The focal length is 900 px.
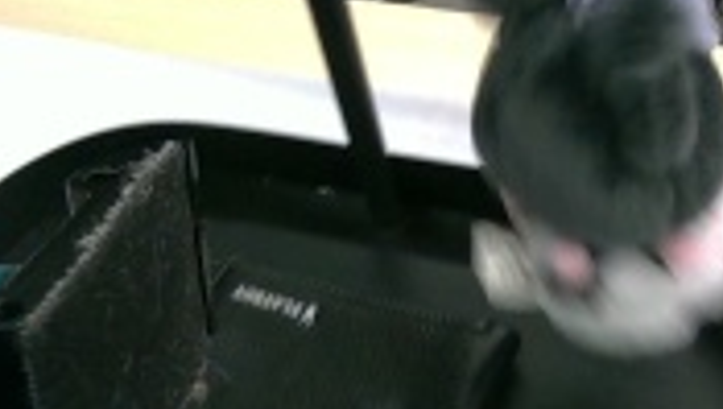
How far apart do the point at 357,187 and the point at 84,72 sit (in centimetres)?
16.6

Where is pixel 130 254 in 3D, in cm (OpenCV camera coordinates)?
(-2.2, 0.5, 9.0)

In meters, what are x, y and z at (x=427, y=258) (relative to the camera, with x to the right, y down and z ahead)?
(0.025, 0.020, 0.328)

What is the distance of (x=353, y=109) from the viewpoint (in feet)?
0.972

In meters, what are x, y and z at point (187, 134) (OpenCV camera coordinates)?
(-0.066, -0.027, 0.358)

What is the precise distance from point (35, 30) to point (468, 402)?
0.335m

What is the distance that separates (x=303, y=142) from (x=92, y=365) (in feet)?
0.851

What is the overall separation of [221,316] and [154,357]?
0.223m

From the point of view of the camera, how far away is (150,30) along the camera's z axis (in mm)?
472

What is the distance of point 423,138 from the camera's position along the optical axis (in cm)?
38.3

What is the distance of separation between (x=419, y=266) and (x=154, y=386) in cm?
23.6

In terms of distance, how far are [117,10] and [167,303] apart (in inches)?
16.60

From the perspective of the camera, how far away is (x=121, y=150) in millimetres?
363

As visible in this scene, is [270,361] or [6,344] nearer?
[6,344]

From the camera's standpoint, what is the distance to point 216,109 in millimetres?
403

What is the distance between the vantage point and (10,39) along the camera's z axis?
464 millimetres

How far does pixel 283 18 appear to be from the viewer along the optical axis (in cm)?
45.9

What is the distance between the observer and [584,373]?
287 mm

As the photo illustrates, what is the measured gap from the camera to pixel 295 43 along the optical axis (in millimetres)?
443
